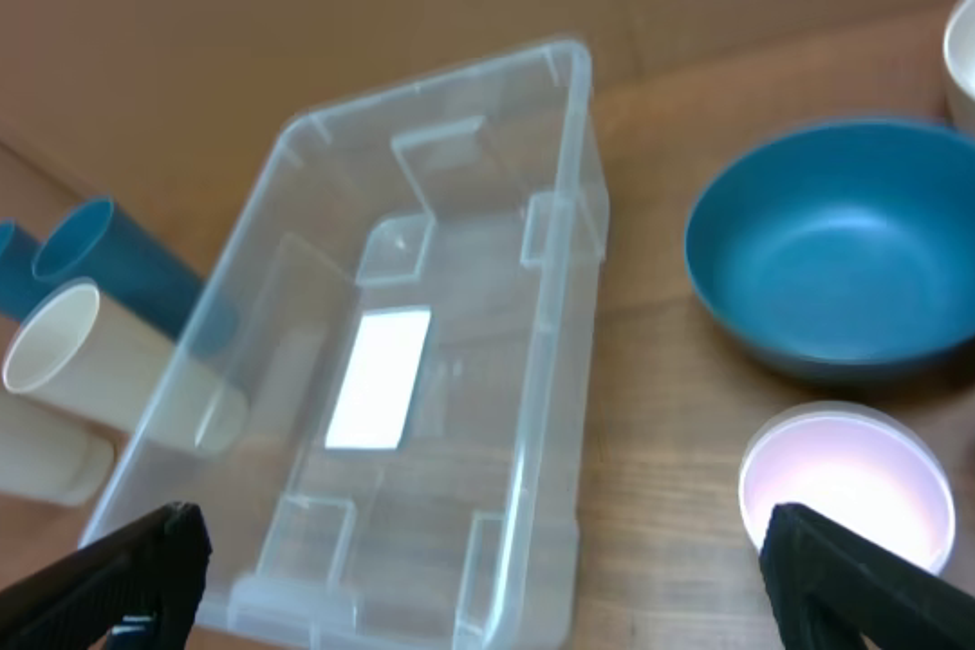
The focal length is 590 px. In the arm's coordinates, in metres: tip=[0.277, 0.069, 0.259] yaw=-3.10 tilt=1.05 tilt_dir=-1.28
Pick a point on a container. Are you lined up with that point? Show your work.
Container: pixel (396, 533)
Spot straight below the gripper: (685, 647)
Error right in the image ≈ -0.182 m
Error up in the image ≈ 0.074 m
Image right, in the arm's axes = (cos(yaw), sin(yaw)) = (cos(-3.10), sin(-3.10)) = (-0.999, -0.042)
Image up, in the arm's axes = (-sin(yaw), cos(yaw)) = (0.042, -0.999)
Move = error right · image right + error up · image up = -0.182 · (-0.999, -0.042) + 0.074 · (0.042, -0.999) = (0.185, -0.066) m
New position = tip + move = (0.277, 0.069) + (0.185, -0.066) = (0.462, 0.003) m
Distance to move = √(0.185² + (-0.066)²) = 0.196 m
Lined up (within 0.02 m)? 0.196 ≥ 0.02, so no
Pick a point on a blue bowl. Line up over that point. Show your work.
Blue bowl: pixel (865, 251)
Spot straight below the gripper: (685, 647)
Error right in the image ≈ 0.150 m
Error up in the image ≈ 0.219 m
Image right, in the arm's axes = (cos(yaw), sin(yaw)) = (cos(-3.10), sin(-3.10)) = (-0.999, -0.042)
Image up, in the arm's axes = (-sin(yaw), cos(yaw)) = (0.042, -0.999)
Move = error right · image right + error up · image up = 0.150 · (-0.999, -0.042) + 0.219 · (0.042, -0.999) = (-0.141, -0.225) m
New position = tip + move = (0.277, 0.069) + (-0.141, -0.225) = (0.136, -0.156) m
Distance to move = √((-0.141)² + (-0.225)²) = 0.266 m
Lined up before moving (within 0.02 m)? 0.266 ≥ 0.02, so no
